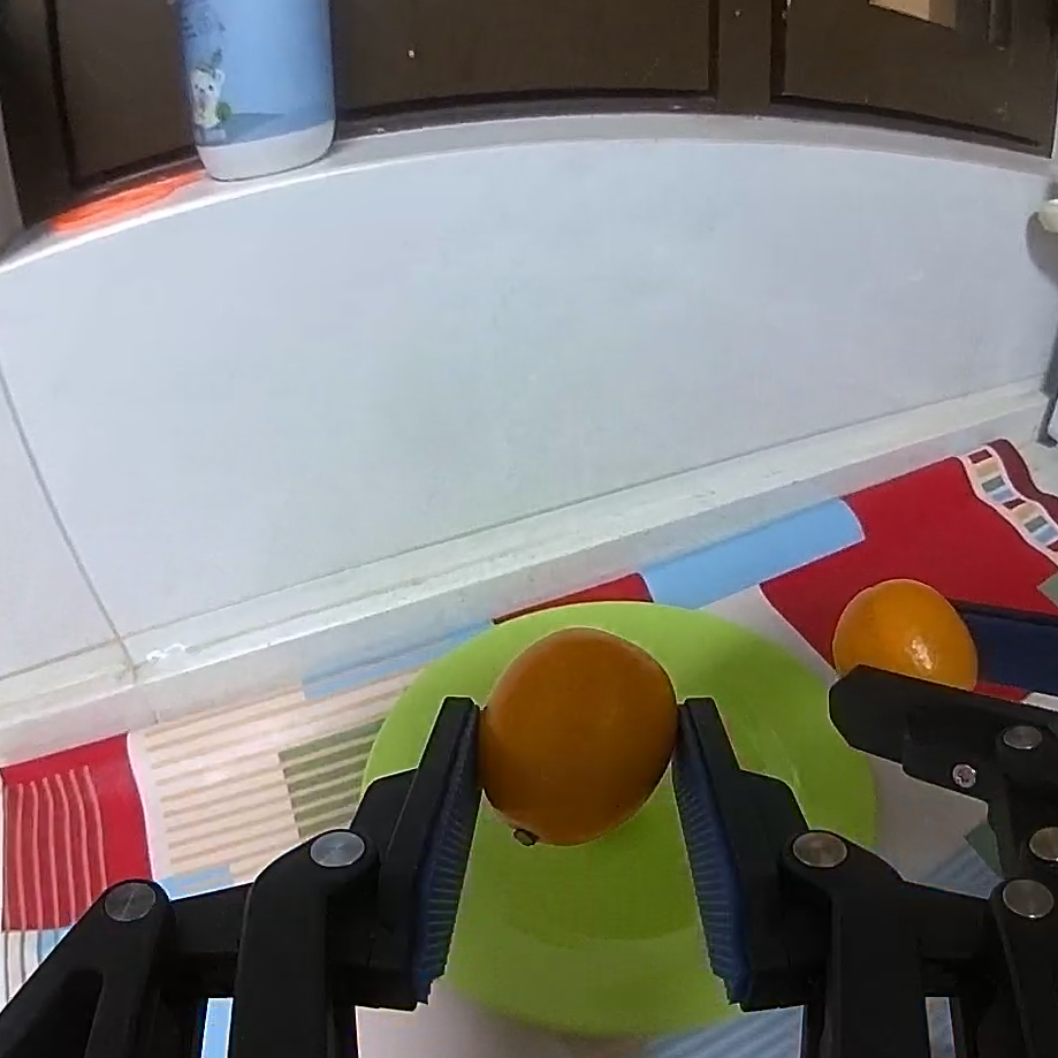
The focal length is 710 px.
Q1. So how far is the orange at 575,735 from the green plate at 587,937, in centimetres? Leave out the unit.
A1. 18.5

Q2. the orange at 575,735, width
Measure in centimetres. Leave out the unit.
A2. 3.0

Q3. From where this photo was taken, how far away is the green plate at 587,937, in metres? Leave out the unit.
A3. 0.241

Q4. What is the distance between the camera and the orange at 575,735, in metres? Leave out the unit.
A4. 0.103

